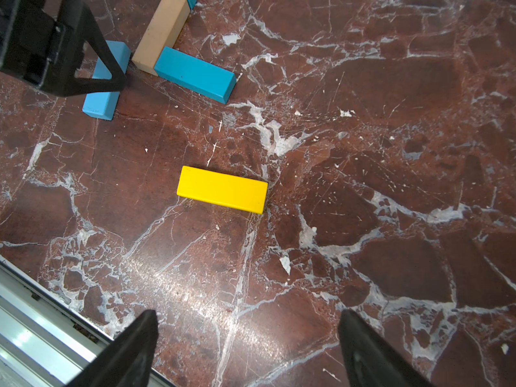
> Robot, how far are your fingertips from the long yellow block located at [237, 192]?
About 13.5cm
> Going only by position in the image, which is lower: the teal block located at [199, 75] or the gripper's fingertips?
The gripper's fingertips
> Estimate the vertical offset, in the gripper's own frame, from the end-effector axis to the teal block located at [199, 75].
Up by 8.9cm
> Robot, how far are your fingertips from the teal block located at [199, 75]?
About 23.2cm
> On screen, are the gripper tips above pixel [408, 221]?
No
